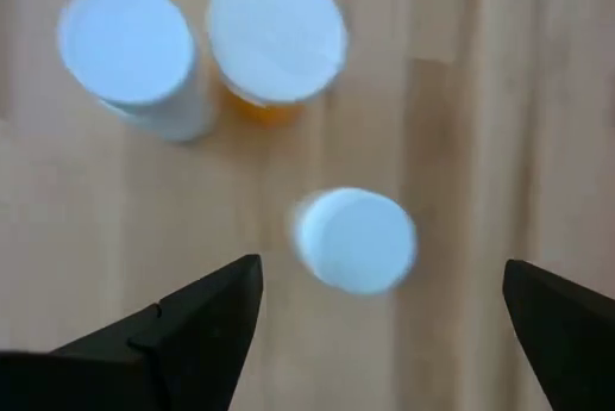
How far to the left or right of where the gripper is pointing is the wide white cap near (x=123, y=33)?
[A] 78 millimetres to the left
[B] 78 millimetres to the right
A
Project the fingertip-to-wide white cap near (x=123, y=33) vector onto the approach axis: how long is it?
[A] 45 millimetres
[B] 26 millimetres
[C] 76 millimetres
[D] 15 millimetres
B
